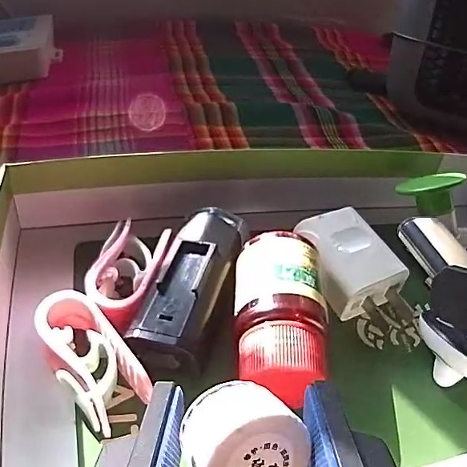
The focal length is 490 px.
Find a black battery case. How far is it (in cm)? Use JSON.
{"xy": [185, 285], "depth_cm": 16.5}
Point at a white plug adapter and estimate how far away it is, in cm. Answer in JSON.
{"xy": [353, 260], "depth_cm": 18.4}
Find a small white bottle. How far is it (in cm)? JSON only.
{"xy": [248, 444], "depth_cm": 10.0}
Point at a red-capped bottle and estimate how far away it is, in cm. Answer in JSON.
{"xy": [280, 307], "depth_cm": 15.1}
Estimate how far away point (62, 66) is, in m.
0.322
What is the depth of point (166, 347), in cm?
14.9
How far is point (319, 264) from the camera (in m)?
0.186
